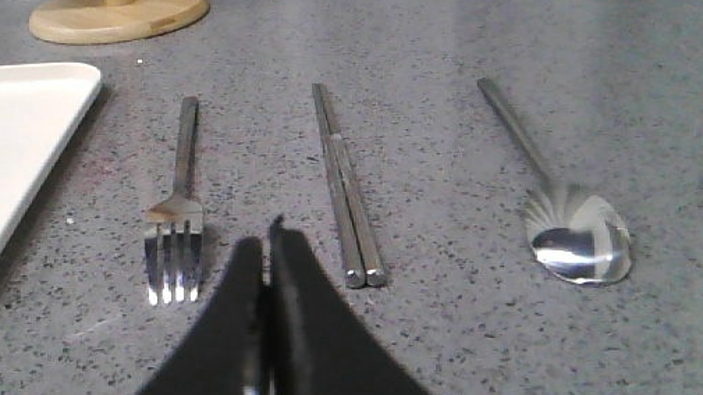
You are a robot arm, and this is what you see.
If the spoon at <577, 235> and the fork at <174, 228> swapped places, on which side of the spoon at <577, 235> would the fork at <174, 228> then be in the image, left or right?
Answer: right
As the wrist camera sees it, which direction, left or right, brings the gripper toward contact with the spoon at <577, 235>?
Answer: right
